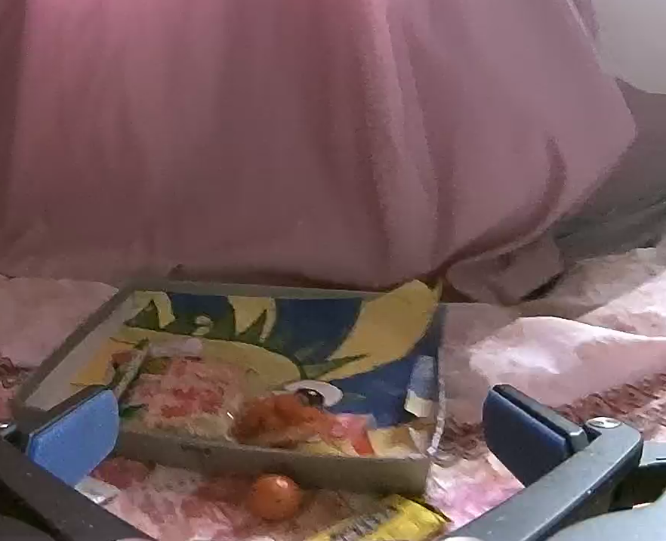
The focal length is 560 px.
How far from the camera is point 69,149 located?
776 mm

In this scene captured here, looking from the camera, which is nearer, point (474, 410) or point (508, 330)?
point (474, 410)

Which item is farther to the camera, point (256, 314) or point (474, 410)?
point (256, 314)

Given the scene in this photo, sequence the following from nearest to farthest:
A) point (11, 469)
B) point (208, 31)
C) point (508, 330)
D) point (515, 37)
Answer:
point (11, 469) < point (508, 330) < point (515, 37) < point (208, 31)

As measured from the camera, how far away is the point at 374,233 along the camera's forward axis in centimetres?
70.9

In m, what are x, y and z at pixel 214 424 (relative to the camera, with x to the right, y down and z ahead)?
(-0.090, 0.118, 0.415)

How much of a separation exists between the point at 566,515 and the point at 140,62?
2.641ft

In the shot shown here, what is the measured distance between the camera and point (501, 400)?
122 millimetres

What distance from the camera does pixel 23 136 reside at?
29.91 inches

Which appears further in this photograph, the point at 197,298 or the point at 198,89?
the point at 198,89

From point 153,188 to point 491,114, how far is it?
0.488 m

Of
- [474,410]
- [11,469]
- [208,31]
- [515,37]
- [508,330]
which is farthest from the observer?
[208,31]

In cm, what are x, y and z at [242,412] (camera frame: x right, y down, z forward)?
(-7.2, 11.4, 43.6)

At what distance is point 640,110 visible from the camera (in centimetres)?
77.0

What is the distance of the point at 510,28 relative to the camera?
608 mm

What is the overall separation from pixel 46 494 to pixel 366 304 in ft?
1.768

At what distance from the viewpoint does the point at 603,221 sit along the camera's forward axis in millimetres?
770

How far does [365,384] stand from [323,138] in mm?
354

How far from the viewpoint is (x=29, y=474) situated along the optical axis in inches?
2.75

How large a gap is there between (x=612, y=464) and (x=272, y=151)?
717mm

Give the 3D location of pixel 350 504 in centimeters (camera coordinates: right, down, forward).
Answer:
(1.4, 16.4, 37.3)

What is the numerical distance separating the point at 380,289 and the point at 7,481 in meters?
0.666

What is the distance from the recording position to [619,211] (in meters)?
0.778
